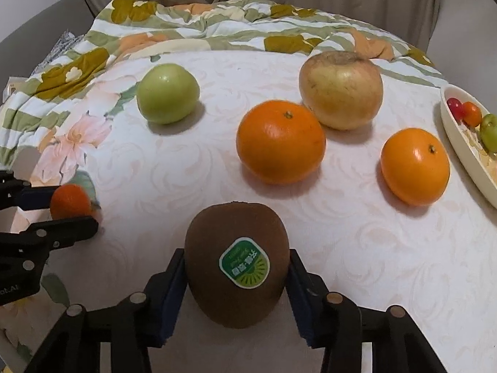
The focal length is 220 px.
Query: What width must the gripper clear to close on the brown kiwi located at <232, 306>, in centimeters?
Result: 4.8
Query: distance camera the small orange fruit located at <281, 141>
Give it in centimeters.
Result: 11.9
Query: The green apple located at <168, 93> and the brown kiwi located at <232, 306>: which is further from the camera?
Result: green apple
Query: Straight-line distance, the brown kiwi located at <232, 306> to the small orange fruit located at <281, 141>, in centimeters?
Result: 8.8
